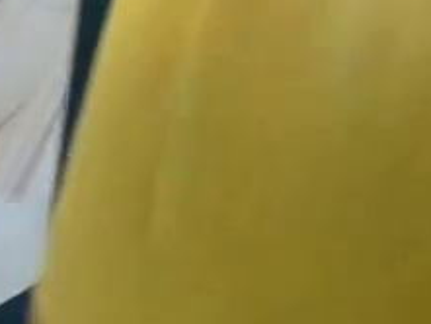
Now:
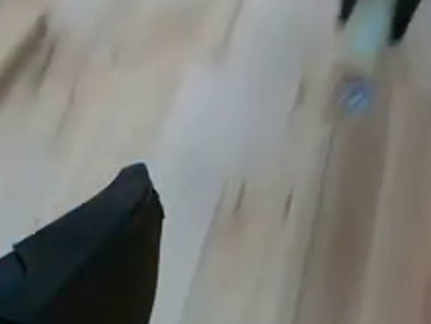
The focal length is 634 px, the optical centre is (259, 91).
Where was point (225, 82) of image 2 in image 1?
[20, 221]
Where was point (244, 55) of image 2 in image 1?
[49, 187]
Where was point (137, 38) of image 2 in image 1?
out of view
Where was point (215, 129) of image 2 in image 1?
out of view
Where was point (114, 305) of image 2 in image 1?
on the gripper
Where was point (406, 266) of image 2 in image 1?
out of view
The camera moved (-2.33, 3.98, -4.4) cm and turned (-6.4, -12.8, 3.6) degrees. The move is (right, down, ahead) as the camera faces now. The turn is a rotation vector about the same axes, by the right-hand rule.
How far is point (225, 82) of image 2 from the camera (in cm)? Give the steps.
In image 1: (20, 221)
Lens distortion: small
With the camera's turn undone = (20, 221) rotated by (6.4, 12.8, -3.6) degrees = (180, 153)
Disparity in y = 153 - 82 = 71 px
Pixels from centre = 153 - 91 = 62 px
Depth = (focal length * move down - pixels from centre * move ahead) / disparity = (634 * 3.98 - 62 * (-4.4)) / 71 = (2523.32 - (-272.8)) / 71 = 2796.12 / 71 = 39.4 cm
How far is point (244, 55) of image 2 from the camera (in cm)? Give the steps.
In image 1: (49, 187)
Lens distortion: small
With the camera's turn undone = (49, 187) rotated by (6.4, 12.8, -3.6) degrees = (203, 120)
Disparity in y = 120 - 55 = 65 px
Pixels from centre = 120 - 91 = 29 px
Depth = (focal length * move down - pixels from centre * move ahead) / disparity = (634 * 3.98 - 29 * (-4.4)) / 65 = (2523.32 - (-127.6)) / 65 = 2650.92 / 65 = 40.8 cm
